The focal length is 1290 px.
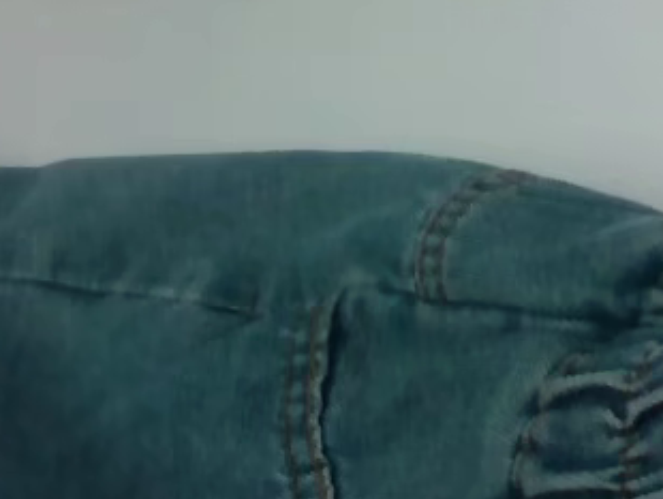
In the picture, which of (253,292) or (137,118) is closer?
(253,292)

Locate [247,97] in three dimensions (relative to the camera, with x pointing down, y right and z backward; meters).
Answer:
(-0.044, -0.024, -0.376)

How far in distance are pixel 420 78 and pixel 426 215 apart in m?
0.068

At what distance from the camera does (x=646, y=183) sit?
0.299 m

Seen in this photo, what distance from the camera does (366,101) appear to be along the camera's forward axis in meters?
0.353

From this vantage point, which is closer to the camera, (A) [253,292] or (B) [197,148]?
(A) [253,292]

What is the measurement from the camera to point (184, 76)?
1.290 ft

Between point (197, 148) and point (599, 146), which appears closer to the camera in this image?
point (599, 146)

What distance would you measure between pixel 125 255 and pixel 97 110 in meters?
0.086

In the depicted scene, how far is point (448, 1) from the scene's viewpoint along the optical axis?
360mm

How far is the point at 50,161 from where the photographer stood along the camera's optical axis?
399 millimetres

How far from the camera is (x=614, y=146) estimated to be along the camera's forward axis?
0.308m

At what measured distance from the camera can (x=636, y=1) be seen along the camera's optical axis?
1.084ft

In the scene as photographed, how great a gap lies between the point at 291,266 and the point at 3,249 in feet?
0.303

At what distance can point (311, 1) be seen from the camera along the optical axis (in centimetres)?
38.6

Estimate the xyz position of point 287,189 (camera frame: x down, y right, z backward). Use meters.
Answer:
(-0.015, -0.011, -0.321)

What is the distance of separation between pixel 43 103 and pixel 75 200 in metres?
0.080
